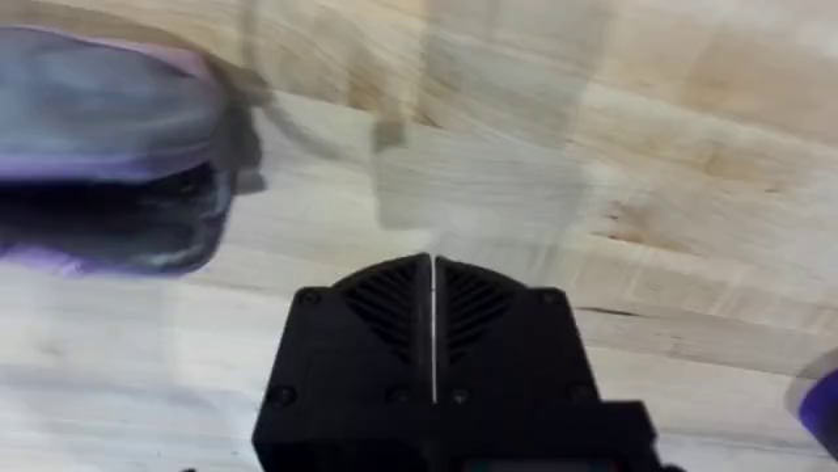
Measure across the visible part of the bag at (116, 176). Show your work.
True size ≈ 10.0 cm
Edge pixels: (116, 41), (116, 270)
Apparent size = 270 − 41 = 229 px
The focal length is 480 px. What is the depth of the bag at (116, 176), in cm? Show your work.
Distance from the camera = focal length × true size / apparent size = 480 × 10.0 / 229 = 21.0 cm
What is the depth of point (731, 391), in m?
0.413
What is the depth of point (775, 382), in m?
0.411
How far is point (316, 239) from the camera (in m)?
0.300
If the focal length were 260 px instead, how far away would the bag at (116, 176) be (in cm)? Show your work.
Distance from the camera = focal length × true size / apparent size = 260 × 10.0 / 229 = 11.4 cm
